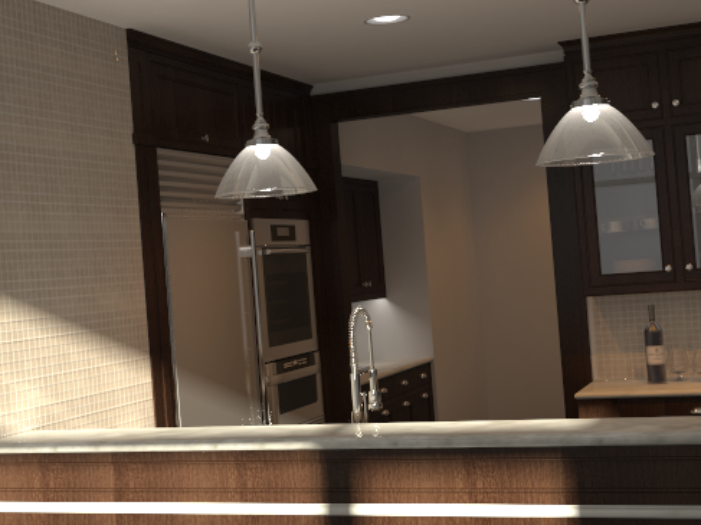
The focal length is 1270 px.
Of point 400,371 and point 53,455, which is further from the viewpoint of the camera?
point 400,371

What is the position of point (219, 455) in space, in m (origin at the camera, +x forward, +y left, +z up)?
(3.67, 0.38, -0.56)

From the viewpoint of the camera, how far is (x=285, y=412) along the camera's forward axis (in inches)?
249

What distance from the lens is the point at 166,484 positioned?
3.74 meters

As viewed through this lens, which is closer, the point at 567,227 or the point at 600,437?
the point at 600,437

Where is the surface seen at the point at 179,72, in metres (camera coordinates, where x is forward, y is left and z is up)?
(5.49, 0.75, 0.83)

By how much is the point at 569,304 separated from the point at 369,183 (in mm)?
2520

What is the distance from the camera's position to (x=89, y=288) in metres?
4.63

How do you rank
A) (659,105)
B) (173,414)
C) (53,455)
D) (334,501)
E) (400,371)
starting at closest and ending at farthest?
(334,501) < (53,455) < (173,414) < (659,105) < (400,371)

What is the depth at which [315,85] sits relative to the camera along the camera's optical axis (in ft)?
23.2

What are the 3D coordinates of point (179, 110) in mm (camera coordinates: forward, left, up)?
(5484, 745, 665)

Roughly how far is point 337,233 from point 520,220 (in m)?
3.54

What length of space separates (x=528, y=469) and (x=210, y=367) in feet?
7.98

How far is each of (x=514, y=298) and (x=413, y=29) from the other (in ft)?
16.3

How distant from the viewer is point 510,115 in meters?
9.45

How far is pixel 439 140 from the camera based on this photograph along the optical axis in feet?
31.3

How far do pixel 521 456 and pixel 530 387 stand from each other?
6986 mm

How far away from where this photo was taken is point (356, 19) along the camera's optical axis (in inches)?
209

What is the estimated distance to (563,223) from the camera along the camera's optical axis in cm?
665

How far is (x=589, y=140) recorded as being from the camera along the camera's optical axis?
11.4ft

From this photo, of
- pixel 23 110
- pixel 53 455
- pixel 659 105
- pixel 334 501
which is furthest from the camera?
pixel 659 105

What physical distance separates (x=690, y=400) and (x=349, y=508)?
9.21 feet

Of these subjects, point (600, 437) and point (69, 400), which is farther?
point (69, 400)
